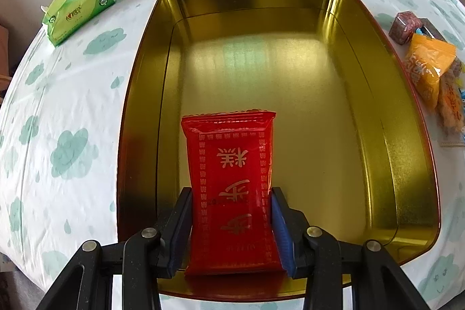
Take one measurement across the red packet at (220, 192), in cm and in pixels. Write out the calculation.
Actual span ~ 4.0 cm
Edges: (192, 194), (269, 190)
Apparent span = sqrt((269 - 192)**2 + (194 - 190)**2) = 77 px
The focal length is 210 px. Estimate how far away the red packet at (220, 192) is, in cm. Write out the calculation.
Distance = focal length * actual span / apparent span = 210 * 4.0 / 77 = 10.9 cm
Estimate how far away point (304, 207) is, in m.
0.12
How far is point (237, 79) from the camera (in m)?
0.16
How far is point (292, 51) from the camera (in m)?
0.17
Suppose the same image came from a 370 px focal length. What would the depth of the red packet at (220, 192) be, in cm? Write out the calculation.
Distance = focal length * actual span / apparent span = 370 * 4.0 / 77 = 19.2 cm
